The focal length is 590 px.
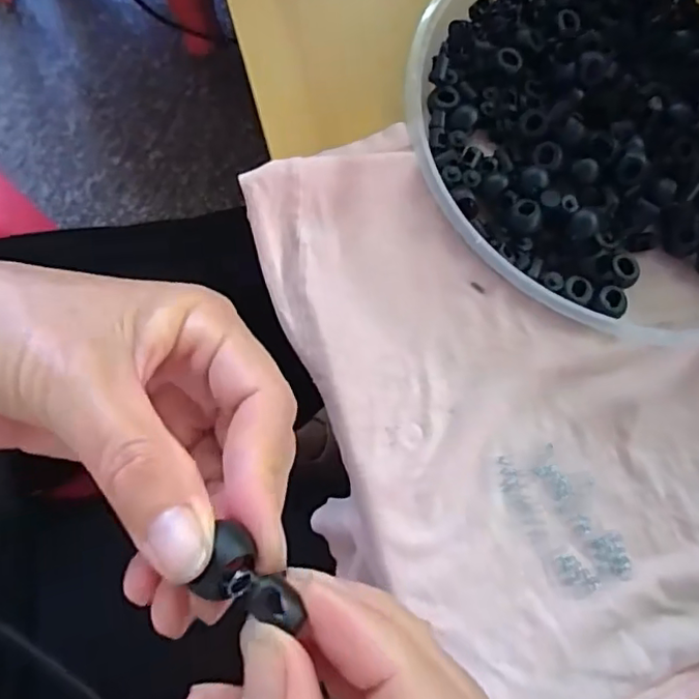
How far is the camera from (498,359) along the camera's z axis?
0.282 meters

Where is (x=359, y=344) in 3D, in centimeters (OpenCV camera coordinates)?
(0.6, -0.4, 28.2)

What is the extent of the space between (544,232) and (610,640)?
0.596 ft

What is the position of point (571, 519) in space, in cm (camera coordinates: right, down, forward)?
(10.0, 7.5, 26.9)

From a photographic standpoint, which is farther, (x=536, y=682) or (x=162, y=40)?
(x=162, y=40)

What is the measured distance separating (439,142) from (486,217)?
0.156 feet

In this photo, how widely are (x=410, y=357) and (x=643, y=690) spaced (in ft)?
0.551

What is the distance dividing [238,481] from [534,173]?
20.5 cm

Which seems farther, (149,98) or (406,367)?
(149,98)

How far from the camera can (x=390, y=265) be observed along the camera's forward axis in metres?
0.291

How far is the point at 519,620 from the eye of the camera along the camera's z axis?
0.260 meters

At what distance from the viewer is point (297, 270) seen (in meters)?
0.288

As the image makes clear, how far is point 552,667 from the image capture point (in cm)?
25.7

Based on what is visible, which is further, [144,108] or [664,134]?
[144,108]

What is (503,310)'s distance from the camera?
288mm

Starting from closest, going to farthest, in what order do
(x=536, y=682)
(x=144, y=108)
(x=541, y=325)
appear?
(x=536, y=682)
(x=541, y=325)
(x=144, y=108)

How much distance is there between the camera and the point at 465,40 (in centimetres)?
29.8

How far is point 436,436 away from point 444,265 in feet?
0.275

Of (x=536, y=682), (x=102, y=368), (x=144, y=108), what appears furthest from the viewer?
(x=144, y=108)

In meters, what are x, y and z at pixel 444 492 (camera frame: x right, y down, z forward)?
(0.043, 0.062, 0.269)

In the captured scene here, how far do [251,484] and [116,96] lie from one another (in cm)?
87.2

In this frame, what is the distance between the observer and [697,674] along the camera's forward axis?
0.259 metres

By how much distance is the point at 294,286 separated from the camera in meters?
0.292
